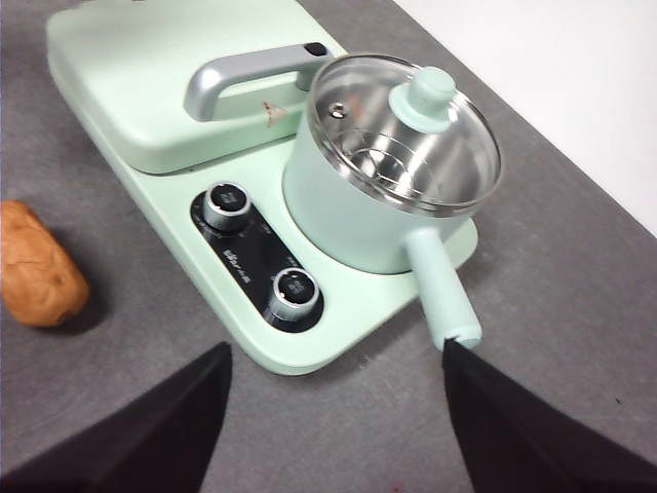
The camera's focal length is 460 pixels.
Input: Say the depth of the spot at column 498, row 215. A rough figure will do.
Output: 0.56 meters
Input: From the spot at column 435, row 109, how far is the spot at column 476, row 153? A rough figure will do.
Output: 0.07 meters
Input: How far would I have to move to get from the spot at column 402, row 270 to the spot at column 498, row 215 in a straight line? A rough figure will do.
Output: 0.24 meters
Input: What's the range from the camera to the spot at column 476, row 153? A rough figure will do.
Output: 0.38 meters
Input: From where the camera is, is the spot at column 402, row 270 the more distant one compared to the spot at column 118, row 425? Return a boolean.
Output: true
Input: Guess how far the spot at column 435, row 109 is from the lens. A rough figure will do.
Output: 0.33 meters
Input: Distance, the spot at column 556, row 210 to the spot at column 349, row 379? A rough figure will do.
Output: 0.39 meters
